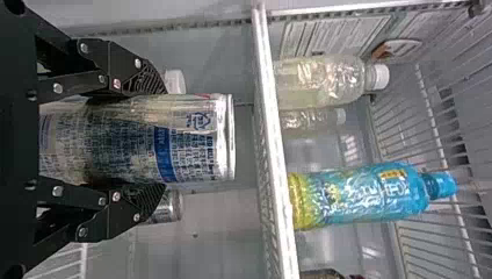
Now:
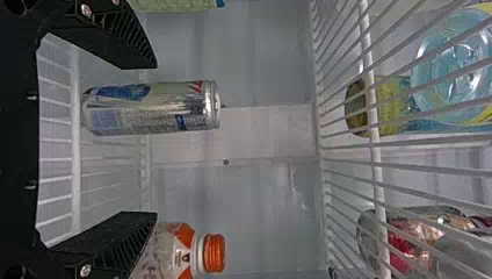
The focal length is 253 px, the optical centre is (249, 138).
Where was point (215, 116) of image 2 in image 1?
[178, 212]
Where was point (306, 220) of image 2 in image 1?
out of view
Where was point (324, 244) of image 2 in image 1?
out of view
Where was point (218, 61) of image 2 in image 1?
hidden
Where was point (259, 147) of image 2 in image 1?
[219, 223]
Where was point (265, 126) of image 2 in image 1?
[223, 206]
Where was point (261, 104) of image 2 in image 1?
[221, 189]
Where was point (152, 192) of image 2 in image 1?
[137, 263]
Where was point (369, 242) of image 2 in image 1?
out of view
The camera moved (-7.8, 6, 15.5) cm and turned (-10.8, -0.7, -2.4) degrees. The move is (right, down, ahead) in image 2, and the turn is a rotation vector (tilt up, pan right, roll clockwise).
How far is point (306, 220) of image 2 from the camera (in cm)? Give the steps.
In image 1: out of view, so can't triangulate
Depth by eye ≈ 40.3 cm
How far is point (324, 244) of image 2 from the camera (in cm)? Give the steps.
In image 1: out of view, so can't triangulate
Depth by eye ≈ 38.9 cm
